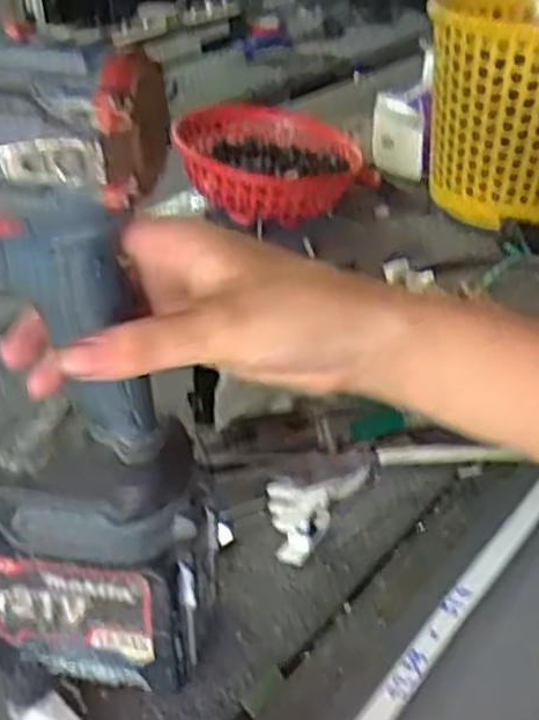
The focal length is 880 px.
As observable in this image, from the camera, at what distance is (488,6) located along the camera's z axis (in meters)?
0.995

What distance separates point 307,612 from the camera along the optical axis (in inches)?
18.43

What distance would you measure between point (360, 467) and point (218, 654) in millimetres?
178

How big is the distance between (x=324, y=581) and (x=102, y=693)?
138mm

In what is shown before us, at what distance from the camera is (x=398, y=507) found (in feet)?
1.786

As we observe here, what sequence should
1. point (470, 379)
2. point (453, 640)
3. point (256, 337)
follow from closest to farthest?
point (256, 337) < point (470, 379) < point (453, 640)

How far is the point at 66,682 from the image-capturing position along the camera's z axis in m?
0.423

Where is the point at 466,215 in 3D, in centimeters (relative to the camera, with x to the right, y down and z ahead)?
(21.0, -15.1, 96.1)

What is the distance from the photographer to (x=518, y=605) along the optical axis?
0.444 m

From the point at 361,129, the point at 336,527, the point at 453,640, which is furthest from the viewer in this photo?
the point at 361,129

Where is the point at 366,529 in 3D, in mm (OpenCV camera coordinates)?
(58, 102, 522)

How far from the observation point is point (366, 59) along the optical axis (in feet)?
8.605

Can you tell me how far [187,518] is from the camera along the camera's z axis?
380 mm

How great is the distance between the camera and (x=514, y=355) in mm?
359

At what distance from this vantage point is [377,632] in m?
0.449

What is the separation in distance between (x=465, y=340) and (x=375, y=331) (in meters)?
0.040

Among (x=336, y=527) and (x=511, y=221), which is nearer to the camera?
(x=336, y=527)

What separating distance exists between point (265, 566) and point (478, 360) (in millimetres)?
202

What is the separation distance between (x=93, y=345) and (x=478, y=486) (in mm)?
332

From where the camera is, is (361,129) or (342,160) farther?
(361,129)

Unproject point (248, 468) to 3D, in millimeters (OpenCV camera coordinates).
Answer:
(-14, 70, 565)

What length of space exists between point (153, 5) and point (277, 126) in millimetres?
1488

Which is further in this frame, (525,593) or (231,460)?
(231,460)
